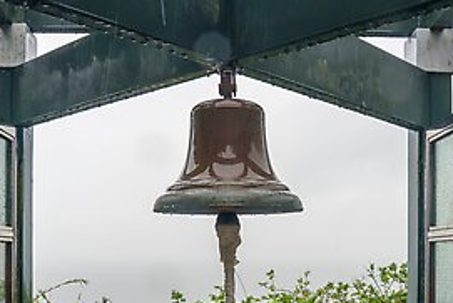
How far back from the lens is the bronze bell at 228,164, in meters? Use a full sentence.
From the lens, the bronze bell at 228,164 is about 2.64 meters away.
